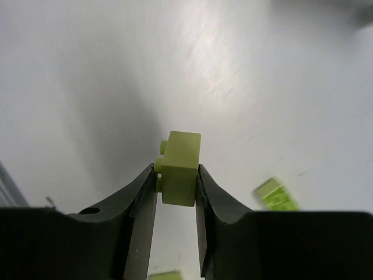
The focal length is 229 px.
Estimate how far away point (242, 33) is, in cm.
24.7
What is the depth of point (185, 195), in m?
0.13
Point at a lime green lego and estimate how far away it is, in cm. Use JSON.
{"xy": [181, 161], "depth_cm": 12.2}
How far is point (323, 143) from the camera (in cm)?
28.9
